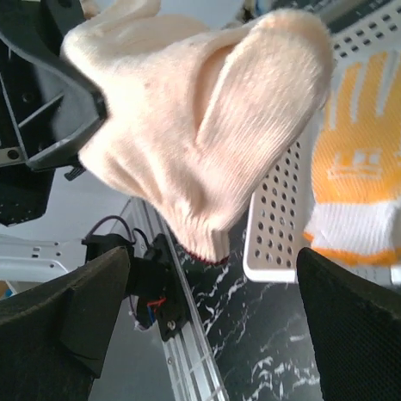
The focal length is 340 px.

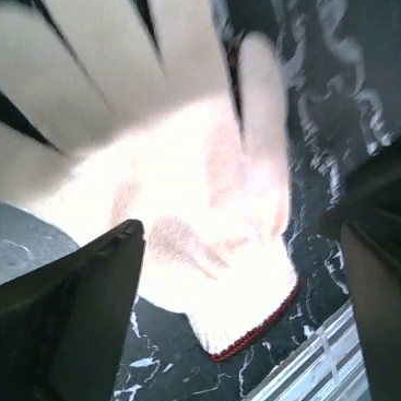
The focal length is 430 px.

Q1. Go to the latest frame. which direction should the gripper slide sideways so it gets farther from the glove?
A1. right

